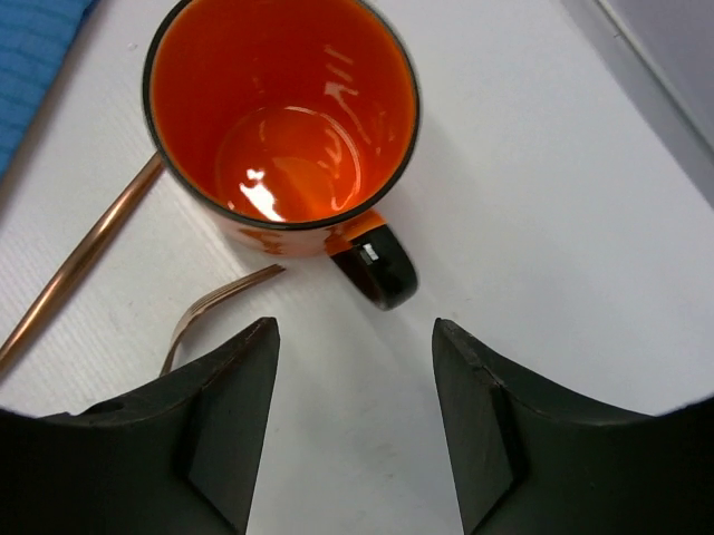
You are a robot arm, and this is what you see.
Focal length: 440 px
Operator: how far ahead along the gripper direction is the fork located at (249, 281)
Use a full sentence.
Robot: The fingertips would draw even with the fork located at (249, 281) after a forward move of 50 millimetres.
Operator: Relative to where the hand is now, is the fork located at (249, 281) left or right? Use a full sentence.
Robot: The fork located at (249, 281) lies to the gripper's left.
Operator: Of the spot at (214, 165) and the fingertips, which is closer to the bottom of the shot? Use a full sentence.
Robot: The fingertips are closer to the bottom edge than the spot at (214, 165).
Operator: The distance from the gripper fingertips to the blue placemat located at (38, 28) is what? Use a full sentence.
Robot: From the end effector fingertips to the blue placemat it is 211 millimetres.
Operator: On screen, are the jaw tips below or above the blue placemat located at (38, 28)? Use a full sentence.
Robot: The jaw tips appear below the blue placemat located at (38, 28) in the image.
